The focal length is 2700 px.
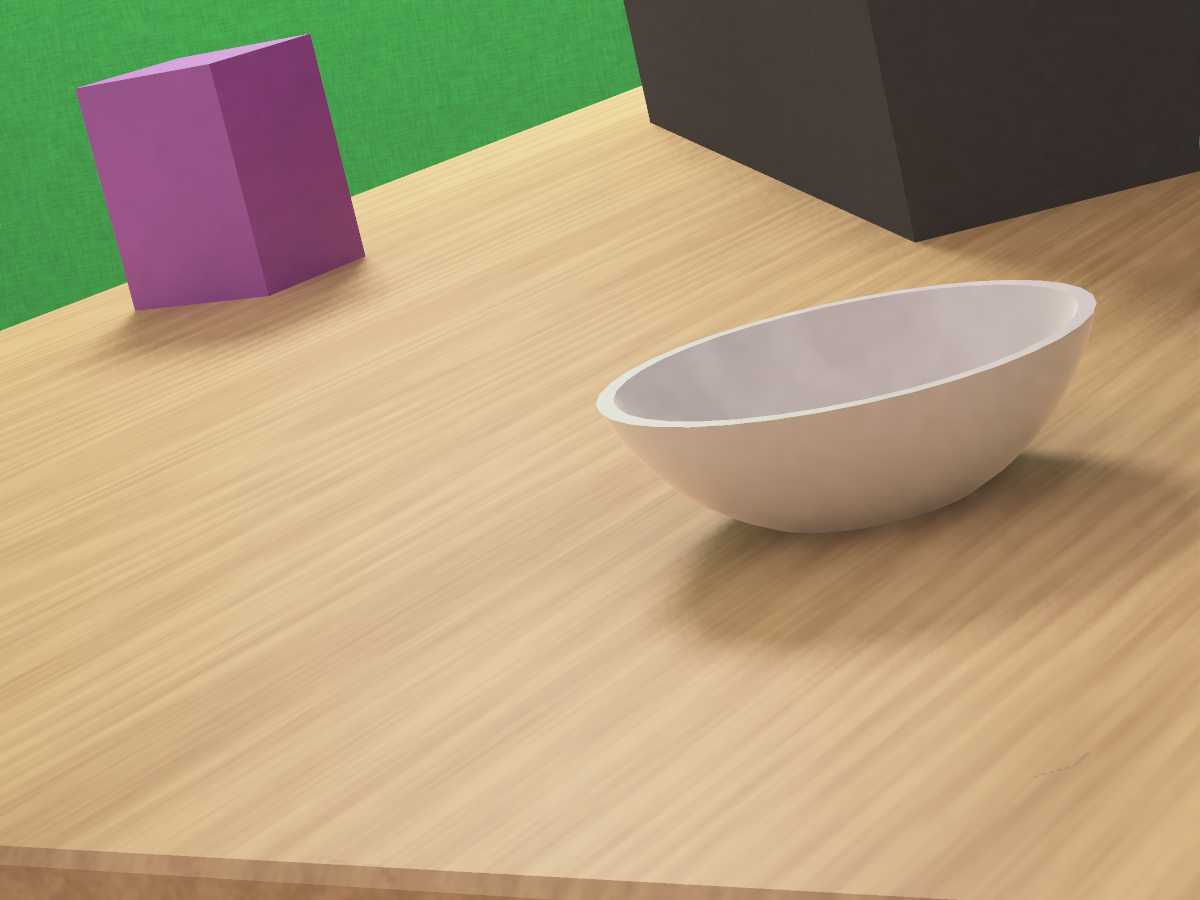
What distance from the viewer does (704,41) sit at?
906 mm

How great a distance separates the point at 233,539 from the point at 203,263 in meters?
0.336

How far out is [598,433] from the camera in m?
0.554

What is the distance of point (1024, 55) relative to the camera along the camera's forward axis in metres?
0.678

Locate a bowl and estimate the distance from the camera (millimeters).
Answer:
(861, 439), 417 millimeters

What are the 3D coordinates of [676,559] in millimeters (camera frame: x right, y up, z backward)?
(13, -18, -449)

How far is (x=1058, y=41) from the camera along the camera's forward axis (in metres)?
0.679

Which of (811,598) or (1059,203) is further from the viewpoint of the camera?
(1059,203)

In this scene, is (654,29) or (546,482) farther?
(654,29)

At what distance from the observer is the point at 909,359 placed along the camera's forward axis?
487mm

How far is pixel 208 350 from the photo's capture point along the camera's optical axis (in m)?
0.770

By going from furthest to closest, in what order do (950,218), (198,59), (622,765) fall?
1. (198,59)
2. (950,218)
3. (622,765)

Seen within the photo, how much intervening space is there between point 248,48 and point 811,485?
1.579ft

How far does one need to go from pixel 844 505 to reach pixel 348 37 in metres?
2.742

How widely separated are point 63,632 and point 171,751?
0.302 ft

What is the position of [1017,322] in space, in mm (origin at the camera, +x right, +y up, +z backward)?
(73, 22, -473)

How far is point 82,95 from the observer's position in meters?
0.864

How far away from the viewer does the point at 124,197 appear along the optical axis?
2.849 feet
